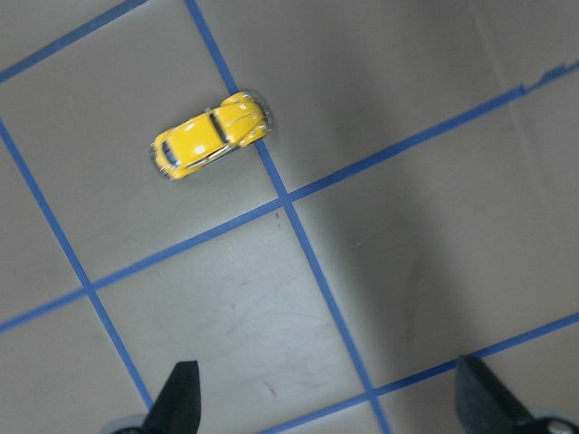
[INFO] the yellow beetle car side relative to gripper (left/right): left
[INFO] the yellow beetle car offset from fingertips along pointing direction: 25.4 cm
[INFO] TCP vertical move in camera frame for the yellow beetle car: up
